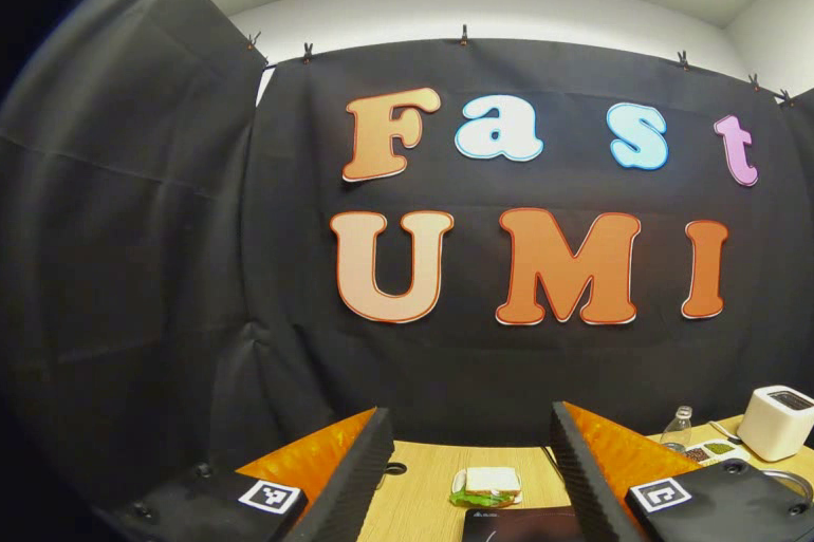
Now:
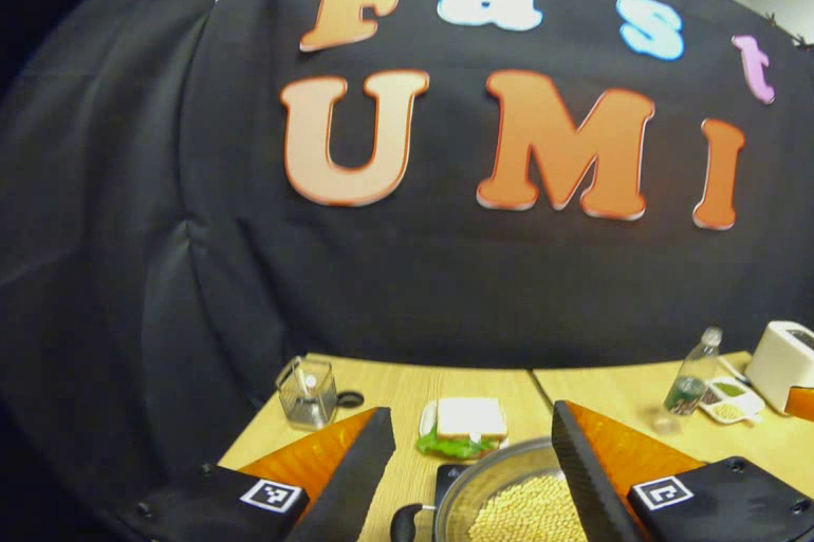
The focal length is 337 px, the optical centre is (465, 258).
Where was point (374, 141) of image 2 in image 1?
[412, 272]
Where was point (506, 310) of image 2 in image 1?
[523, 402]
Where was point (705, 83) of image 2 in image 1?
[688, 184]
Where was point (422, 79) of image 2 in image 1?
[448, 219]
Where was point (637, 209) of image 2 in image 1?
[629, 315]
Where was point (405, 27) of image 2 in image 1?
[429, 160]
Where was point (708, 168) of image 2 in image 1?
[694, 266]
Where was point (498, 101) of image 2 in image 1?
[510, 237]
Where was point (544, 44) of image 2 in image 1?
[546, 173]
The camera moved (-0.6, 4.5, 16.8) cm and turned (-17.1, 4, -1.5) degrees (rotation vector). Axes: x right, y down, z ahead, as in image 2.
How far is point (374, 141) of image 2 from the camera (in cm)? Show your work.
Match in image 1: (412, 272)
Lens distortion: too large to triangulate
Depth ≈ 58.9 cm
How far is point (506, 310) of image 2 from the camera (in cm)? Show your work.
Match in image 1: (523, 402)
Lens distortion: too large to triangulate
Depth ≈ 66.7 cm
